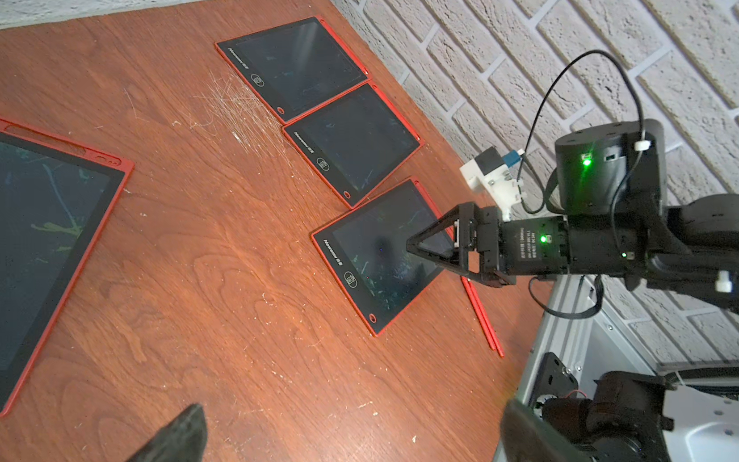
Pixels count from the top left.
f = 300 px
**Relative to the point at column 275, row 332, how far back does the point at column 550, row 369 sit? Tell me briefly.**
14.9 centimeters farther.

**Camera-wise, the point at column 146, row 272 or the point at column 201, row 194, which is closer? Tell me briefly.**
The point at column 146, row 272 is closest.

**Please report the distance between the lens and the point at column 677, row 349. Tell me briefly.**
Its depth is about 57.4 centimeters.

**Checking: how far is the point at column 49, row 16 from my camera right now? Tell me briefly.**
It's 32.9 centimeters away.

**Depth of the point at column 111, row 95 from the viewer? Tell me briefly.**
Roughly 32.2 centimeters from the viewpoint.

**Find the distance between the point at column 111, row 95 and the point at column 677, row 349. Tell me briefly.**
Somewhere around 95.6 centimeters.

